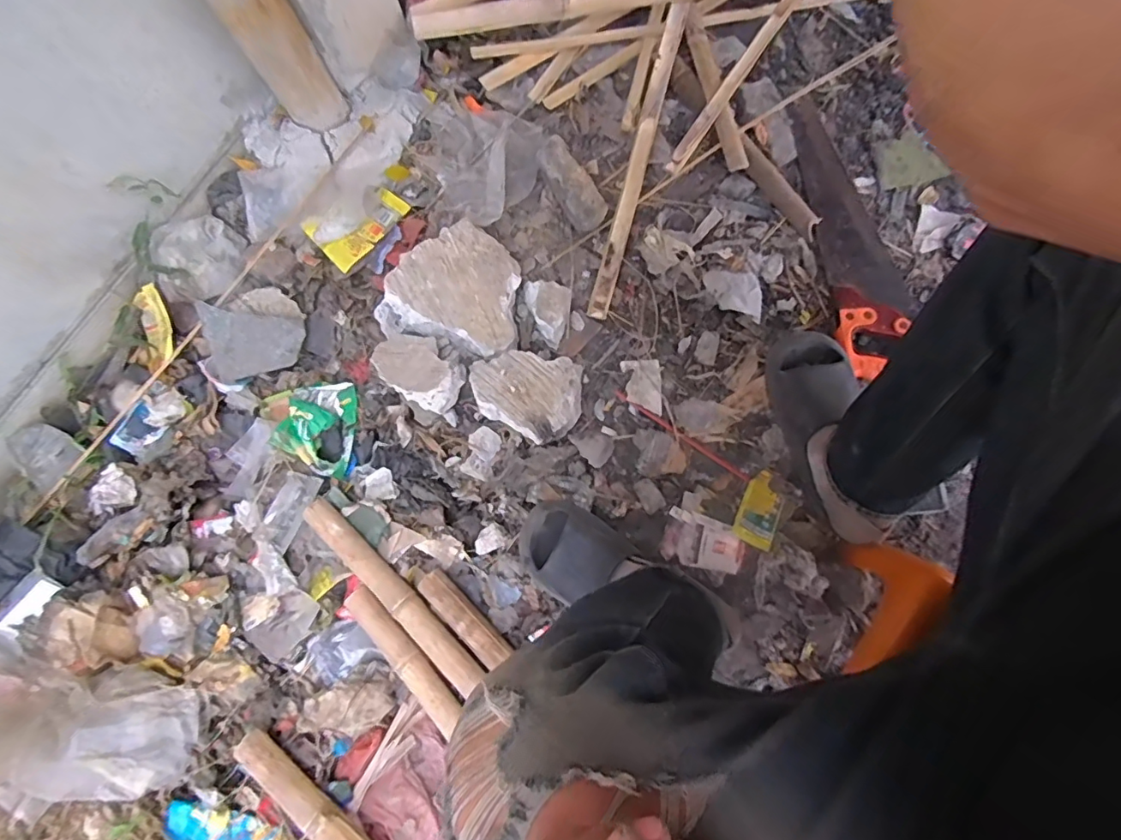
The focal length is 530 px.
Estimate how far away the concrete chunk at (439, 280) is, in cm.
84.0
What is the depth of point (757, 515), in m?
0.742
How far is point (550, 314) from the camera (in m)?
0.796
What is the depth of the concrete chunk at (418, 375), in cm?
81.0
